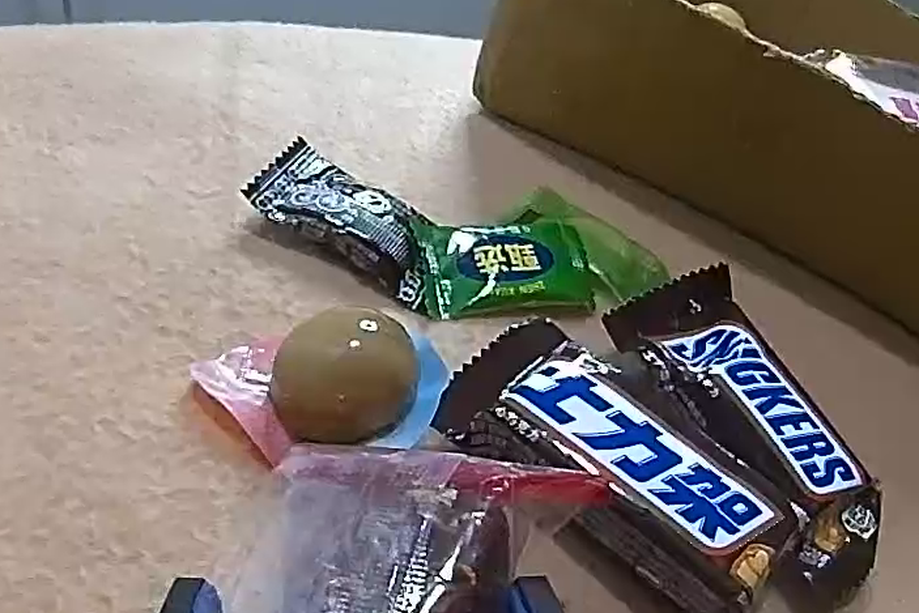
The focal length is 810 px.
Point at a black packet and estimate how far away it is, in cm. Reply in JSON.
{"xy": [332, 204], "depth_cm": 18.4}
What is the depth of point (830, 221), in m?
0.205
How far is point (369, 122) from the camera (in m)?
0.225
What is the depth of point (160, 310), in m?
0.167
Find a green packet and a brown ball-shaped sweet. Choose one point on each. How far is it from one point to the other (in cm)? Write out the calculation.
Green packet: at (509, 269), depth ≈ 18.5 cm
Brown ball-shaped sweet: at (345, 374), depth ≈ 14.7 cm
Offset in the image plane ≈ 4.5 cm
Depth offset = 18.5 - 14.7 = 3.8 cm
Total distance = √(offset in the image plane² + depth offset²) = √(4.5² + 3.8²) = 5.9 cm
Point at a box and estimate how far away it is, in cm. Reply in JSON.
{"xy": [770, 165], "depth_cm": 20.2}
